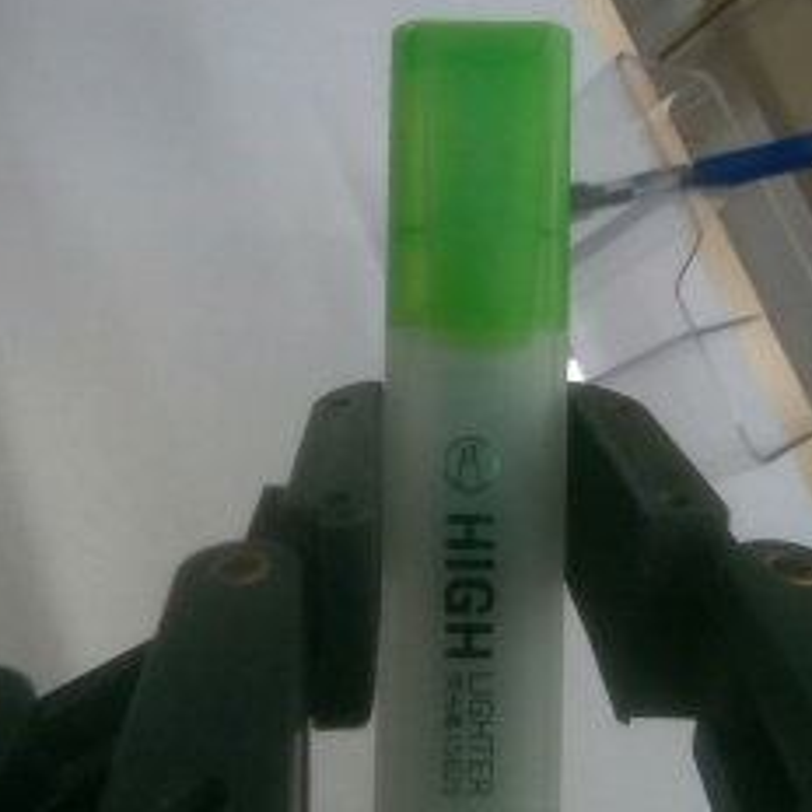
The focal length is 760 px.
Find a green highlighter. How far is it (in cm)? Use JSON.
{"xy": [477, 407], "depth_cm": 7.8}
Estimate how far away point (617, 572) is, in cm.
7.3
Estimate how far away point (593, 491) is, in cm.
7.9
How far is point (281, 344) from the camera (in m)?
0.241
